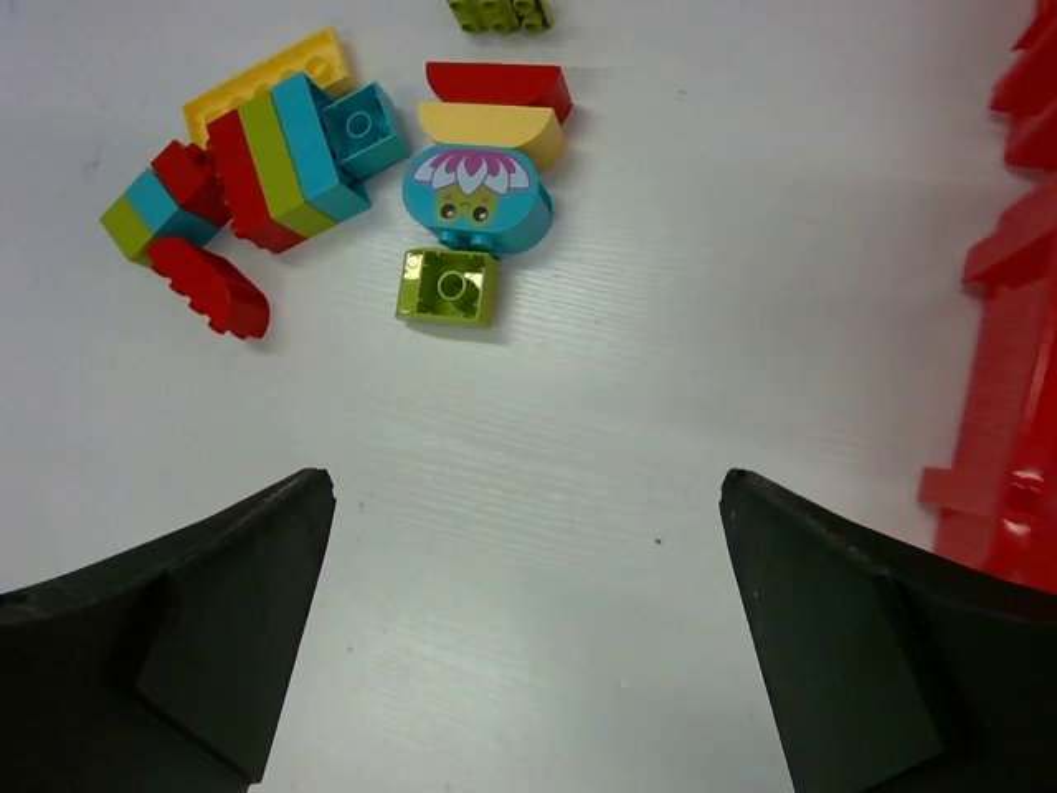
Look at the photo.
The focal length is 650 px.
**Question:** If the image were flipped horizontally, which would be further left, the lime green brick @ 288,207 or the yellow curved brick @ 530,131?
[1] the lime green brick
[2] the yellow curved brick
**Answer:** 2

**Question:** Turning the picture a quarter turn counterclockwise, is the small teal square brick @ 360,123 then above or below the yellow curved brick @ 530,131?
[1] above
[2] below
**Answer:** 2

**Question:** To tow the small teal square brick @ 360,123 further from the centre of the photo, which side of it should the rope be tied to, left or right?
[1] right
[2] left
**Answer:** 2

